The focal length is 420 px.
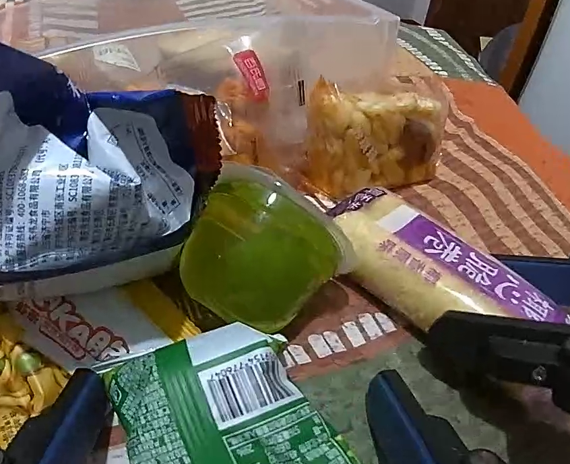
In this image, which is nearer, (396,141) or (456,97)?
(396,141)

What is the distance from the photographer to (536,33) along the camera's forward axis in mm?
1004

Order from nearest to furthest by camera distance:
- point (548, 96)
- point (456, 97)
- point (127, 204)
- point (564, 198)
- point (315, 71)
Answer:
1. point (127, 204)
2. point (315, 71)
3. point (564, 198)
4. point (456, 97)
5. point (548, 96)

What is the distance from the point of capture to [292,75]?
17.6cm

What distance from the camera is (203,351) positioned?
9.9 cm

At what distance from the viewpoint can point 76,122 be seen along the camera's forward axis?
9.1cm

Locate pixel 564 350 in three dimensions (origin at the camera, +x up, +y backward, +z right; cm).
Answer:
(-2.8, -8.5, 7.3)

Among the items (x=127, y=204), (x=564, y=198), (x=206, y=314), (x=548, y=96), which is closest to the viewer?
(x=127, y=204)

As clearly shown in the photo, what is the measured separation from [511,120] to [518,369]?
0.904 feet

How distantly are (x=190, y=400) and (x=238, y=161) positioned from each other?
9.5 cm

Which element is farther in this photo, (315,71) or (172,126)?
(315,71)

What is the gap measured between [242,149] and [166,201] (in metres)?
0.057

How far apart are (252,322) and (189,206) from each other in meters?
0.040

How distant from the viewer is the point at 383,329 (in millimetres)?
137

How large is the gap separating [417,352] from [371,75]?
0.140 m

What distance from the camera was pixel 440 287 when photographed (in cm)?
12.8

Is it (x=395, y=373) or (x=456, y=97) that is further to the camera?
(x=456, y=97)

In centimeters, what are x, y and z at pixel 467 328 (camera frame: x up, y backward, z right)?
(-2.7, -11.3, 5.5)

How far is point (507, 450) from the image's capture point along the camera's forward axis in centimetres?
10.7

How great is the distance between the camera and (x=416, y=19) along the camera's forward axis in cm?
212.3

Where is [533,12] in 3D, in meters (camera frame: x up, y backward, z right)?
(0.683, -0.973, 0.780)

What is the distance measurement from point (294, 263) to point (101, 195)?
5.8cm

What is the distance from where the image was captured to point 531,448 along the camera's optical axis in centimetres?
10.7
